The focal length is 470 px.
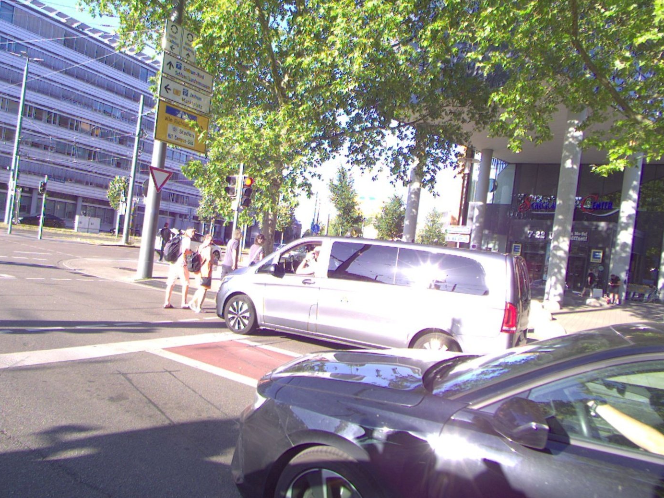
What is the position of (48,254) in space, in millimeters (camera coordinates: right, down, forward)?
(-11867, 208, 19017)

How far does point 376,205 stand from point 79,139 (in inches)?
1611

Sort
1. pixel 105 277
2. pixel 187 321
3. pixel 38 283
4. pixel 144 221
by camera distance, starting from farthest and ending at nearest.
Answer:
pixel 144 221
pixel 105 277
pixel 38 283
pixel 187 321

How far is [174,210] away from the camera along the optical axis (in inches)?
3020

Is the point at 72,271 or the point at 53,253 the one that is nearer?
the point at 72,271

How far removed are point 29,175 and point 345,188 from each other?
139 feet

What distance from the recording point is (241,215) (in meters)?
15.6

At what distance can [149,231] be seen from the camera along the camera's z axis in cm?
7329

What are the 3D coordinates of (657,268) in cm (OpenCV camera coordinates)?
(2243, 132, 3448)

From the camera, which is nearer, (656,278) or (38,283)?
(38,283)

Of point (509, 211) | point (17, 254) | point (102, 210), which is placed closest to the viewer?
point (17, 254)

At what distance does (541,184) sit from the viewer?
133 ft

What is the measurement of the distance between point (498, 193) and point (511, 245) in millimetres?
6386

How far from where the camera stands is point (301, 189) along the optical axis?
55.1 ft

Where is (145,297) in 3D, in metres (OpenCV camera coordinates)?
(-4.51, 1.12, 11.11)

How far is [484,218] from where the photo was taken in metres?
35.9

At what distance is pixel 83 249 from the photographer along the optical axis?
24.2 metres

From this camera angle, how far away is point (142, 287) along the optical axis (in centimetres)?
1286

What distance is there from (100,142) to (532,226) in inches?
2196

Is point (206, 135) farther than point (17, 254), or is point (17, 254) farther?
point (17, 254)

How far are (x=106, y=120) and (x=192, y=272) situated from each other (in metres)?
64.0

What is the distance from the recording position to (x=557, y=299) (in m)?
23.6

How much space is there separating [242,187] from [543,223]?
27.9m
